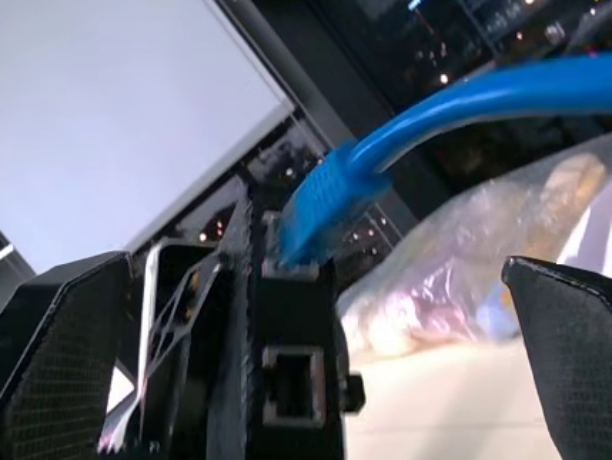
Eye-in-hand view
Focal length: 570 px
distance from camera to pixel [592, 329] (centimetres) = 7.9
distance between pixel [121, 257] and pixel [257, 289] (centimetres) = 2.5
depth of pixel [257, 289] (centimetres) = 10.0
